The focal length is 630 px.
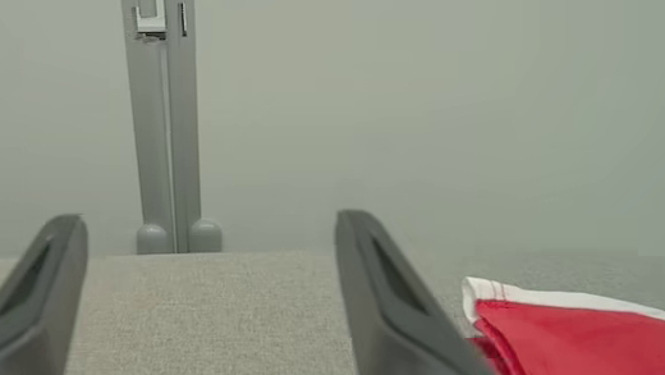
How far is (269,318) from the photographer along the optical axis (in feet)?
1.273

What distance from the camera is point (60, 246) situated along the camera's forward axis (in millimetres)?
91

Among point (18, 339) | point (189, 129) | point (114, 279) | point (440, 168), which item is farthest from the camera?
point (440, 168)

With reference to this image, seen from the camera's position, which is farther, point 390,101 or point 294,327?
point 390,101

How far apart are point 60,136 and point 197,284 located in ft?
1.195

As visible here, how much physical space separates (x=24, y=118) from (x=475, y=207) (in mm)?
542

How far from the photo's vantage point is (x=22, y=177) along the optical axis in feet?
2.274

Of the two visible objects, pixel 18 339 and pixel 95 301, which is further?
pixel 95 301

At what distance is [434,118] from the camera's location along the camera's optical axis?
2.485 feet

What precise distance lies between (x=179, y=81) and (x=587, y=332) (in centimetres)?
49.4

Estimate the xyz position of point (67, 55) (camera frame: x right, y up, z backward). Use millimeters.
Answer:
(-286, 145, -648)

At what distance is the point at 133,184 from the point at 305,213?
21.0cm

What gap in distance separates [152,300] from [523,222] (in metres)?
0.551

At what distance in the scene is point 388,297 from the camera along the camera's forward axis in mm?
92

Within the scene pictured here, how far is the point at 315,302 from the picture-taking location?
0.412m

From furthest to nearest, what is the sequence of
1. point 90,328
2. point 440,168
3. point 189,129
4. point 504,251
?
1. point 440,168
2. point 189,129
3. point 504,251
4. point 90,328

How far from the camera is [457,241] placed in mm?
827

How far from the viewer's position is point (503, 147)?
0.786m

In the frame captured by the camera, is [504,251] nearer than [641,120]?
Yes

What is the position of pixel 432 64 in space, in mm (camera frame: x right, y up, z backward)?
(106, 134, -732)

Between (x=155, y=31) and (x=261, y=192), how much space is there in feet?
0.747

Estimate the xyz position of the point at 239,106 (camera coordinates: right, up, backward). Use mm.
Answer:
(-105, 91, -714)

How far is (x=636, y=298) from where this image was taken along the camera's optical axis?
45.9 centimetres
